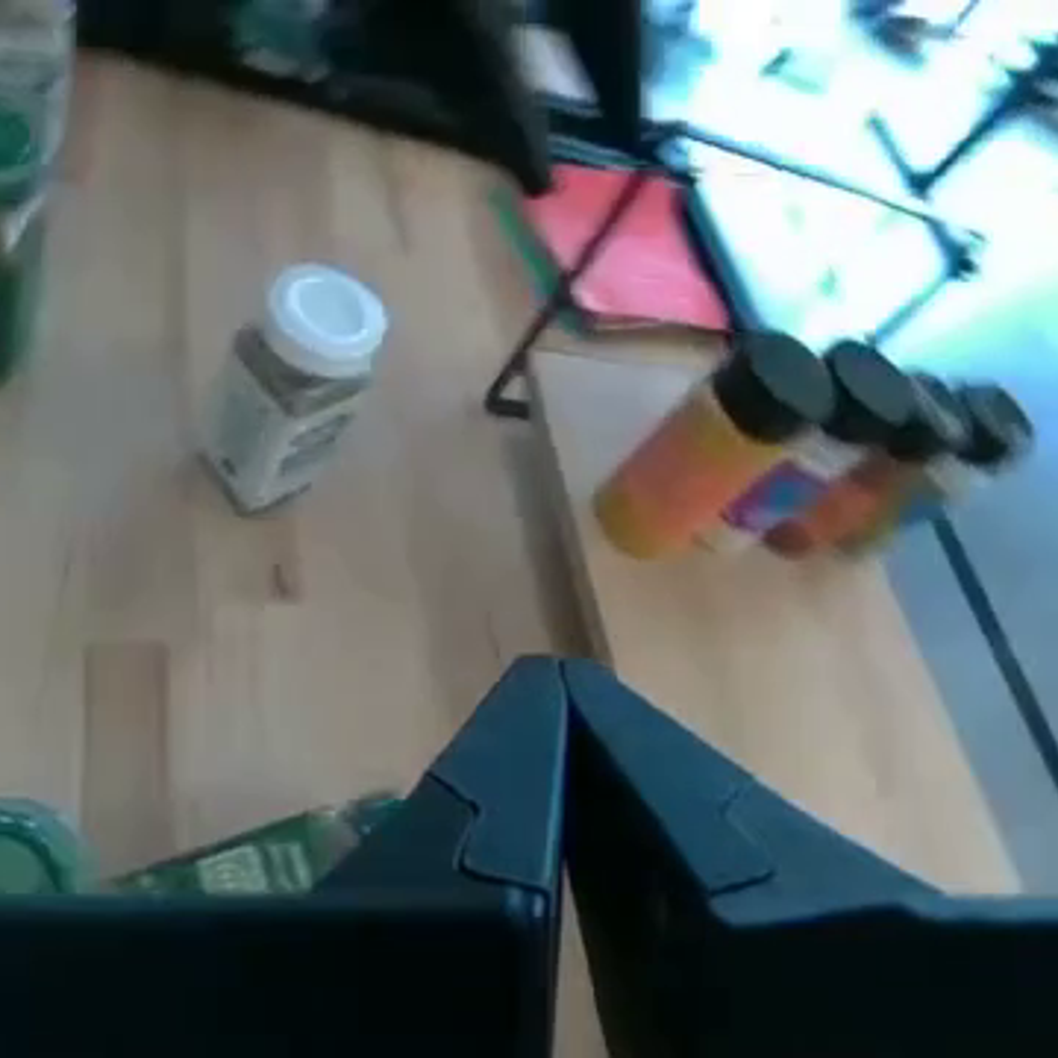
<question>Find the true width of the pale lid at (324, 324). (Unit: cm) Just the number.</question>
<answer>4.2</answer>
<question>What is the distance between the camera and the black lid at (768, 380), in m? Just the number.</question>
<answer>0.360</answer>
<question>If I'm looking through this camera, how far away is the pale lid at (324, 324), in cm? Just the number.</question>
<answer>34.5</answer>
